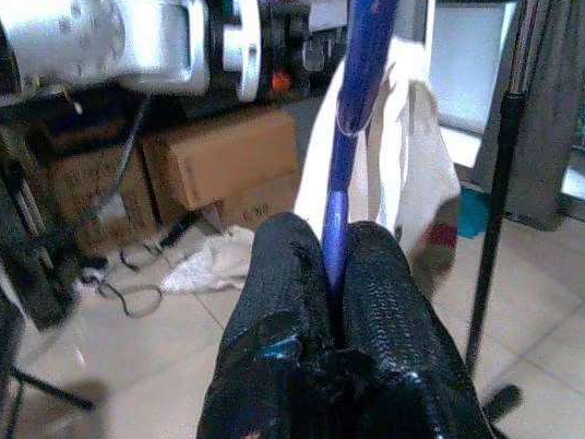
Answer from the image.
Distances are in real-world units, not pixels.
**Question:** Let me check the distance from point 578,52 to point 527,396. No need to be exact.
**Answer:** 0.87 m

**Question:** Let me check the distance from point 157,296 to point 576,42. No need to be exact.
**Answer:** 1.37 m

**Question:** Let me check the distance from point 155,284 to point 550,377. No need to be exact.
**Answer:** 1.12 m

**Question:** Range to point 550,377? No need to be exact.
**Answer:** 0.99 m

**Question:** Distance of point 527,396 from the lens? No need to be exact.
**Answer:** 0.96 m

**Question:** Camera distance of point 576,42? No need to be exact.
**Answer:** 1.13 m

